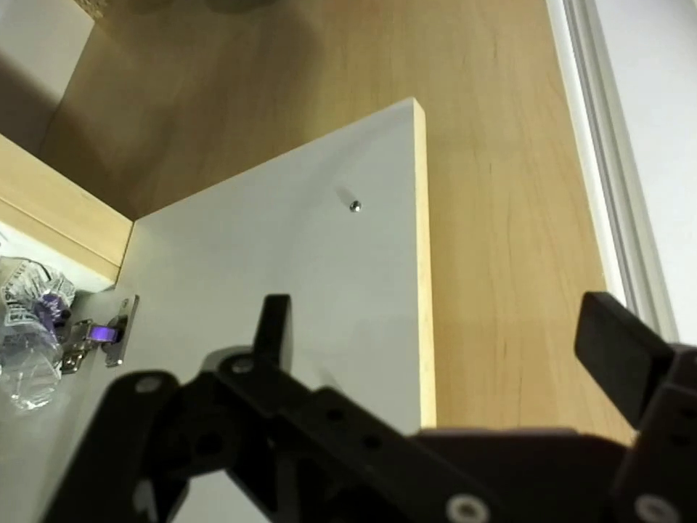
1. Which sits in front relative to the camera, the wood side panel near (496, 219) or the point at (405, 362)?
the point at (405, 362)
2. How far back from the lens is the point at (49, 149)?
752 millimeters
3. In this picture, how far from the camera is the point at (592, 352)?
154 millimeters
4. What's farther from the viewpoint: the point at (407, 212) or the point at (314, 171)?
the point at (314, 171)
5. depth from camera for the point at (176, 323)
403 millimeters
